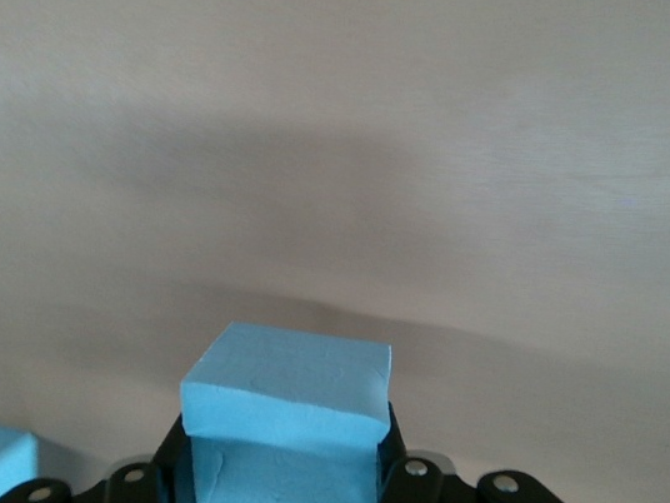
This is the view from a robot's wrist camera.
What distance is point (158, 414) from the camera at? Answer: Around 250 millimeters.
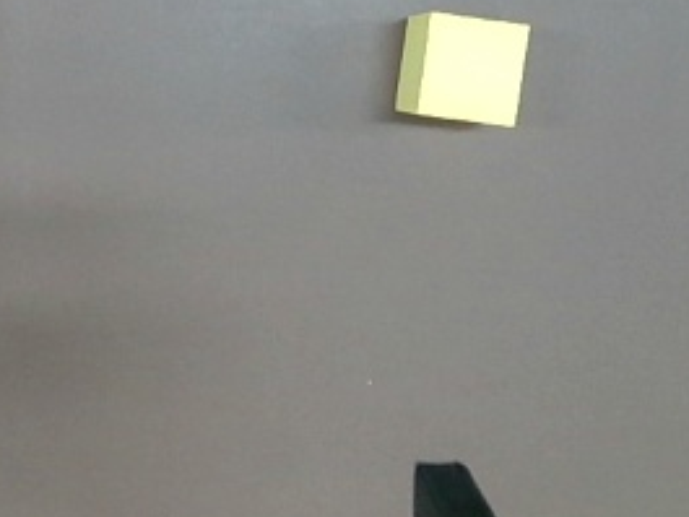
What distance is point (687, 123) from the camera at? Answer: Around 699 millimeters.
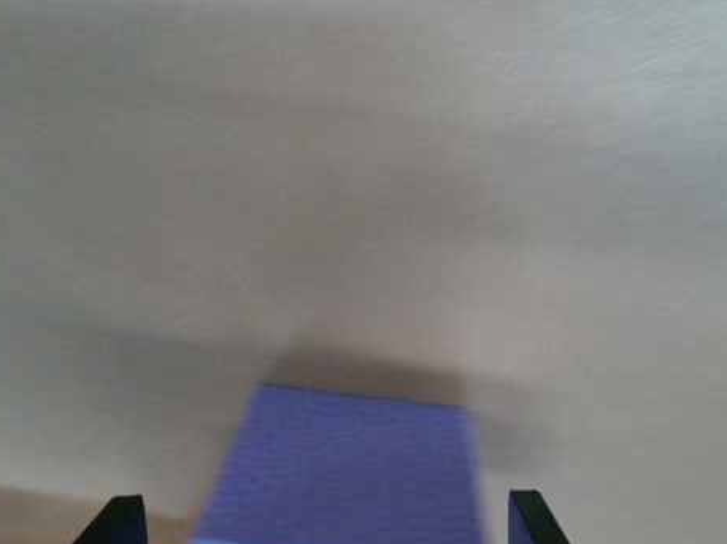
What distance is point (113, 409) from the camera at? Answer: Around 182 millimeters.
